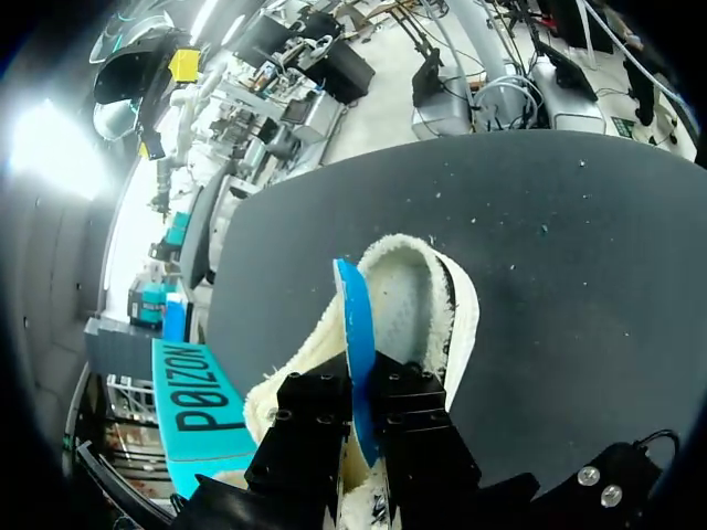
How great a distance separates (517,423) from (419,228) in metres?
0.16

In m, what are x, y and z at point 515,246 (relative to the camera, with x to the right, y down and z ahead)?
(0.101, -0.016, 0.128)

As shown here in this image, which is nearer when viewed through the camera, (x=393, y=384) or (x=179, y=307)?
(x=393, y=384)

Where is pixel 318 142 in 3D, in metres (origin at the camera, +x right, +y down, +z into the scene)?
(-0.340, -1.052, 1.681)

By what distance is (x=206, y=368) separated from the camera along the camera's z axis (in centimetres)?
37.0

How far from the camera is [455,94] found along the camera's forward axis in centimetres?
66.3

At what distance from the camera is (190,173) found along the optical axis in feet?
11.46

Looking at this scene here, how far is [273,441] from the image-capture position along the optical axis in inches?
2.14

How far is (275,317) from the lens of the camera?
0.941 ft

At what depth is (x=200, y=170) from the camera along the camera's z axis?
343.0cm

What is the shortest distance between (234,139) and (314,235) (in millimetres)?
3761

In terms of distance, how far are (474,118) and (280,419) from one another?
38.48 inches

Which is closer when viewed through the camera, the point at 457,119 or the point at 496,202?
the point at 496,202

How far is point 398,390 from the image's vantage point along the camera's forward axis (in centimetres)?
7.7

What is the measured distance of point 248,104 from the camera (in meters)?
1.41

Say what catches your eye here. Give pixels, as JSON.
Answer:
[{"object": "blue insole", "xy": [351, 320]}]

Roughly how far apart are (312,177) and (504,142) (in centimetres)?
25.5

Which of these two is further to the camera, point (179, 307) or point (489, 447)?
point (179, 307)
